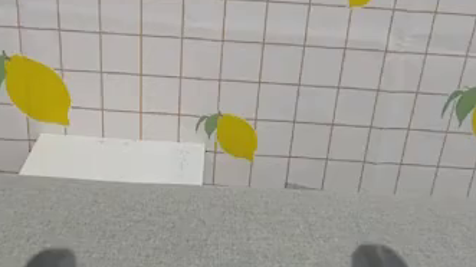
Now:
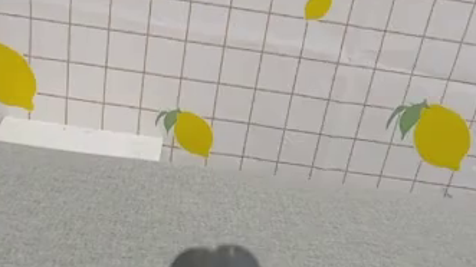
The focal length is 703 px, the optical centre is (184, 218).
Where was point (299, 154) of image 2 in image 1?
[350, 149]
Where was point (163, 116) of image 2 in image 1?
[204, 122]
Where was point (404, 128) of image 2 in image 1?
[461, 114]
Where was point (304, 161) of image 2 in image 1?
[355, 157]
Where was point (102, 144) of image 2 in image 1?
[142, 155]
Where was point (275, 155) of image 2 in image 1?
[324, 153]
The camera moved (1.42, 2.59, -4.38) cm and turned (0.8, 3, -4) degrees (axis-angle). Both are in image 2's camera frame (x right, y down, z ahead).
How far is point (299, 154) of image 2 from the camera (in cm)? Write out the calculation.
Same point in image 1: (350, 149)
Lens distortion: small
With the camera's turn undone = (350, 149) rotated by (-0.8, -3, 4) degrees = (315, 170)
Parallax in x = 315 - 299 = 16 px
Pixels from centre = 315 - 184 = 131 px
Depth = (focal length * move right - pixels from centre * move ahead) / parallax = (703 * 1.42 - 131 * (-4.38)) / 16 = (998.26 - (-573.78)) / 16 = 1572.04 / 16 = 98.3 cm
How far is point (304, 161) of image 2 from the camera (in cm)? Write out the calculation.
Same point in image 1: (355, 157)
Lens distortion: small
With the camera's turn undone = (355, 157) rotated by (-0.8, -3, 4) degrees = (320, 178)
Parallax in y = 178 - 161 = 17 px
Pixels from centre = 178 - 218 = -40 px
Depth = (focal length * move down - pixels from centre * move ahead) / parallax = (703 * 2.59 - (-40) * (-4.38)) / 17 = (1820.77 - 175.2) / 17 = 1645.57 / 17 = 96.8 cm
